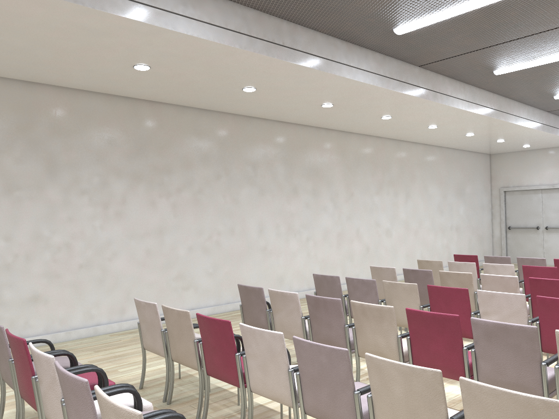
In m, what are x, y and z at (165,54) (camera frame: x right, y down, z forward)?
(-1.29, -1.76, 5.48)

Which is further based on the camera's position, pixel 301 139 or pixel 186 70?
pixel 301 139

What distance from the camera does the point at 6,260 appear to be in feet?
20.4

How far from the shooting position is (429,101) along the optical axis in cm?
802

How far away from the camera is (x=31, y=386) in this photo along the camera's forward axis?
124 inches

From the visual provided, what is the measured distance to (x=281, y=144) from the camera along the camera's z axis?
9477 mm

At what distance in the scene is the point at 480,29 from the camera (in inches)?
247

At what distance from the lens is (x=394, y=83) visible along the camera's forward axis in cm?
731

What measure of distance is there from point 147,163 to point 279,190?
2791mm

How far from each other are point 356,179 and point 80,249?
6313mm

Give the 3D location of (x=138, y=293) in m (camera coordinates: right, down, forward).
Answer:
(-2.15, 1.28, 7.40)

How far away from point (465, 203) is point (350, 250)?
550 cm

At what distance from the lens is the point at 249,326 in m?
3.31

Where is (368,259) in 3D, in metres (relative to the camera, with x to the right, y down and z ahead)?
(2.07, 1.15, 11.23)

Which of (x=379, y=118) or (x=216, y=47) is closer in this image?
(x=216, y=47)

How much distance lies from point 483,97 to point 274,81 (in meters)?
4.81

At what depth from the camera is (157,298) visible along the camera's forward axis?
761 centimetres

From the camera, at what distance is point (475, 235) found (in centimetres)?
1478

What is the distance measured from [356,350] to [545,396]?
155 centimetres

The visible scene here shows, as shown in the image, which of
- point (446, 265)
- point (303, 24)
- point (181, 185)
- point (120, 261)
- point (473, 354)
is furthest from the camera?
point (446, 265)

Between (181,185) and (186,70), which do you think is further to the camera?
(181,185)

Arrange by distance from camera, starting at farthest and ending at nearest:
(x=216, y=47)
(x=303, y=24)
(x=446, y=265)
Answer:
(x=446, y=265)
(x=303, y=24)
(x=216, y=47)

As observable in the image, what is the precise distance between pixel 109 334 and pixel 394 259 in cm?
728
